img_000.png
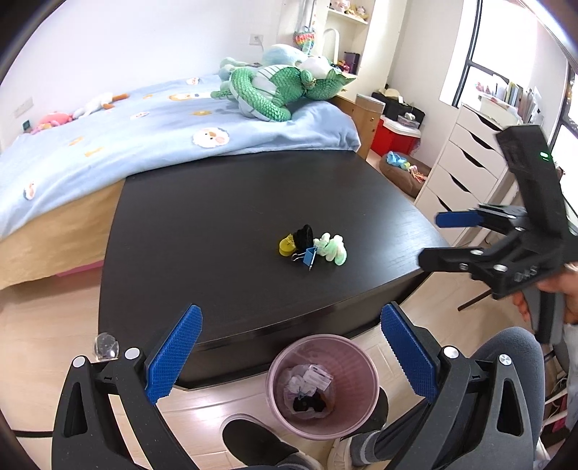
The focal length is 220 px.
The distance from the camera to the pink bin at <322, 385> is 46.6 cm.
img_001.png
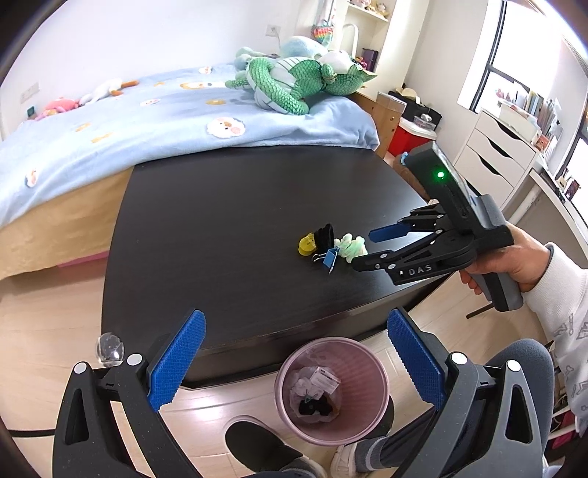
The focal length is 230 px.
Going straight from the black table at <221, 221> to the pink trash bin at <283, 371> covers 25.9 cm.
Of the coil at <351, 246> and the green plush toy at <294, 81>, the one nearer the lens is the coil.
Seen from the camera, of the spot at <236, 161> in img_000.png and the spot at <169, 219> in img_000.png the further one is the spot at <236, 161> in img_000.png.
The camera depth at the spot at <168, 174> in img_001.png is 34.7 cm.
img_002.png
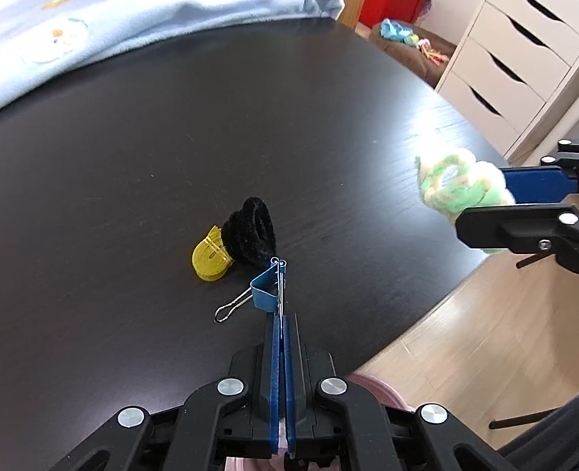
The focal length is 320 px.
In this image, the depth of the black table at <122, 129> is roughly 22.2 cm.
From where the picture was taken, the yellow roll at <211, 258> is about 16.5 cm away.
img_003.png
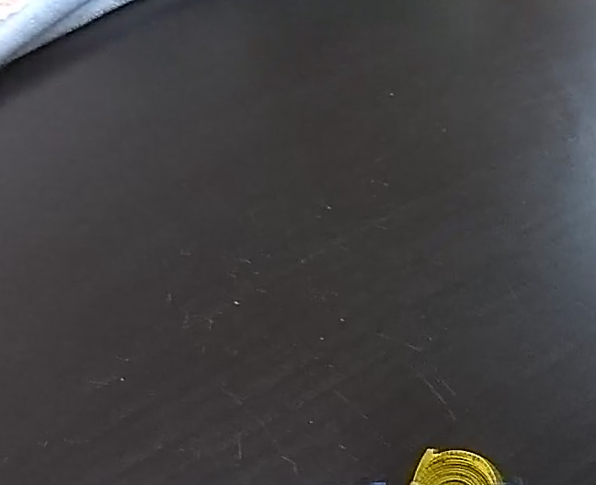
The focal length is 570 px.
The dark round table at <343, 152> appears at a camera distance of 18.6 cm.
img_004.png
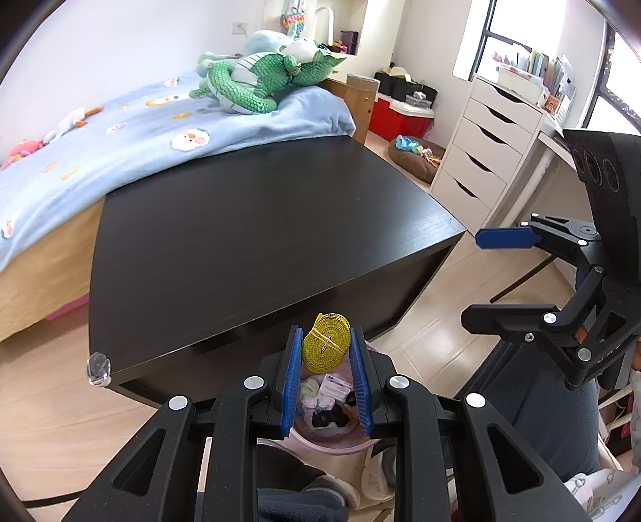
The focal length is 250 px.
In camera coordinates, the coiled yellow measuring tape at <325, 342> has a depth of 11.1 cm.
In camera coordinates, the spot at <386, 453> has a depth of 38.6 cm.
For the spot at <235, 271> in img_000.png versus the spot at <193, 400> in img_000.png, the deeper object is the spot at <193, 400> in img_000.png.
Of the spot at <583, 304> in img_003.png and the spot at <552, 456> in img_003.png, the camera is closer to the spot at <552, 456> in img_003.png.
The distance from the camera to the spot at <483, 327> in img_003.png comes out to 14.0 cm.
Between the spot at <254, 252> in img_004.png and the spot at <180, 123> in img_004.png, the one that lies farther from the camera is the spot at <180, 123> in img_004.png.
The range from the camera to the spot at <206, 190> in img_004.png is 38.0 cm.
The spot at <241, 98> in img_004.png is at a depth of 46.7 cm.
